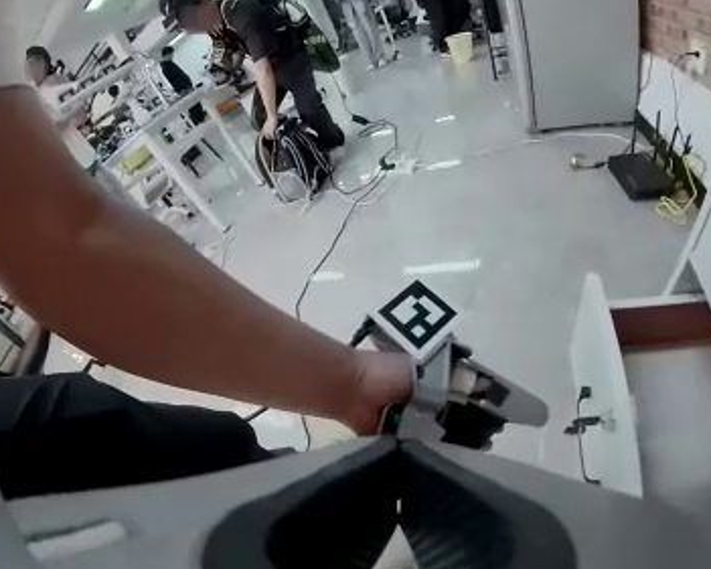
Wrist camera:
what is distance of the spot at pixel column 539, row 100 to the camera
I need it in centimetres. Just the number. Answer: 108.5
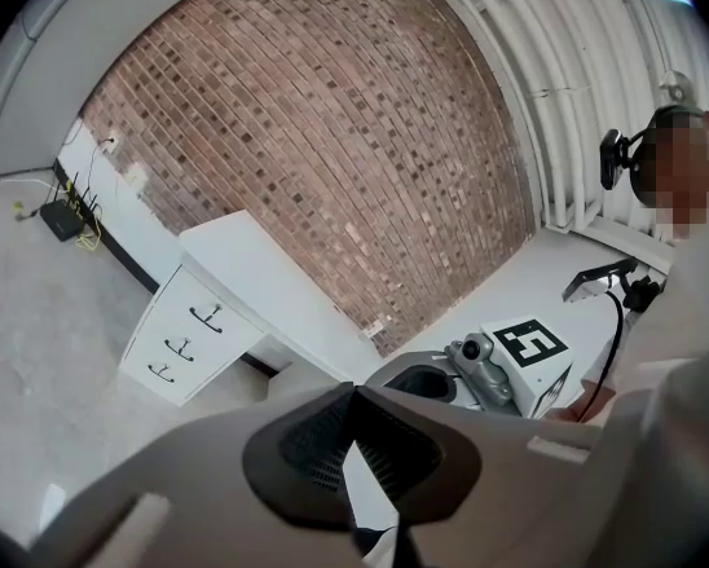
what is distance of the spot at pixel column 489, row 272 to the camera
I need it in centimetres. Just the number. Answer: 158.0
